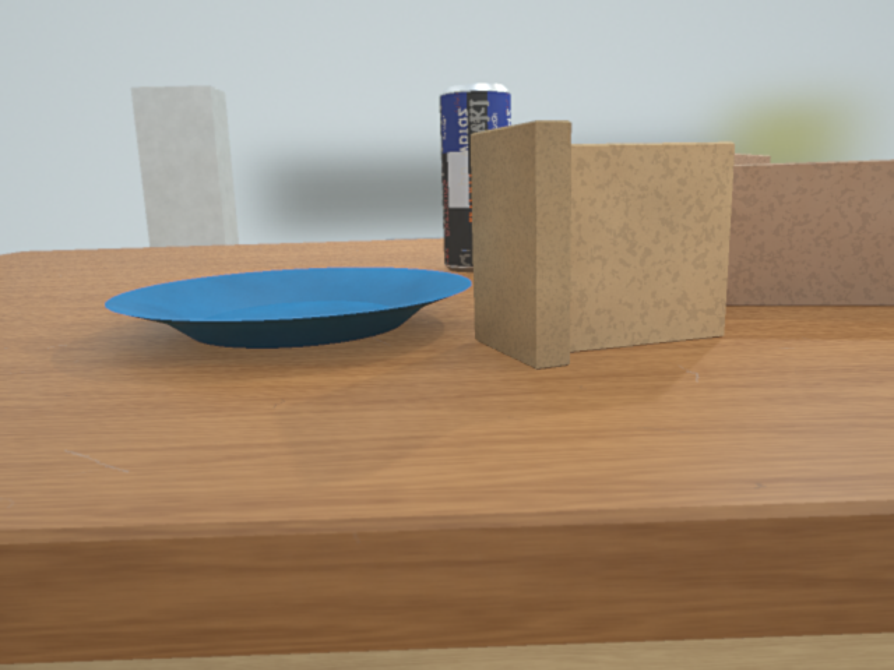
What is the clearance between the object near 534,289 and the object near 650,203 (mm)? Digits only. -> 4
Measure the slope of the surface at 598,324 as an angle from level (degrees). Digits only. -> 90
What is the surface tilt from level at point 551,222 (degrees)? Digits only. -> 90
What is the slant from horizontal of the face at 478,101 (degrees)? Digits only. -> 90
